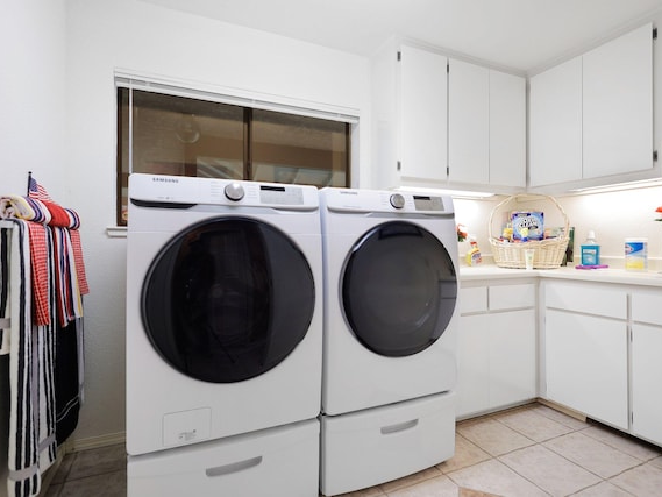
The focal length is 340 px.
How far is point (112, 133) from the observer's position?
175cm

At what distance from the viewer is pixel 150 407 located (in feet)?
3.53

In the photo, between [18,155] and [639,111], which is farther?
[639,111]

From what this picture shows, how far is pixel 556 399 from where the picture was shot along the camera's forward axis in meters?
2.10

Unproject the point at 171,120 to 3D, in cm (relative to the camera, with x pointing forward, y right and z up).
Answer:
(198, -95, 76)

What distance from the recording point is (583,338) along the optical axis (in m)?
1.95

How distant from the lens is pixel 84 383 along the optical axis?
5.59 feet

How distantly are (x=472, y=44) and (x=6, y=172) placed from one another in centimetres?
258

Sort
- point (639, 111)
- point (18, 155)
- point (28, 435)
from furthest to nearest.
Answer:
point (639, 111) → point (18, 155) → point (28, 435)

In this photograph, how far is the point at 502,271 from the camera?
211cm

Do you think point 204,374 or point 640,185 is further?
point 640,185

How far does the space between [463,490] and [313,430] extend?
28.4 inches

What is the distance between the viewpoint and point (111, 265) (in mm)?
1740

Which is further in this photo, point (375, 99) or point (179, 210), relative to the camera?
point (375, 99)

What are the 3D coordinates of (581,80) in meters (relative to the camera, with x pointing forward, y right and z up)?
(2.30, 1.67, 1.12)

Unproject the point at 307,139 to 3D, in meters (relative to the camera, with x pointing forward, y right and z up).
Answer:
(2.38, -0.17, 0.77)

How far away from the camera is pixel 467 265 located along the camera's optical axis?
2.61 m

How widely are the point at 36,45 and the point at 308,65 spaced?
144 centimetres

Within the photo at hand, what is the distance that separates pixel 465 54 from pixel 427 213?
5.08 ft

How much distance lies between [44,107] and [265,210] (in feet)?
3.58

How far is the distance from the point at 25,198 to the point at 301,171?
1.55m

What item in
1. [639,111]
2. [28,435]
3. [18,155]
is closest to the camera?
[28,435]

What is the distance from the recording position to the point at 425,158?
7.39ft
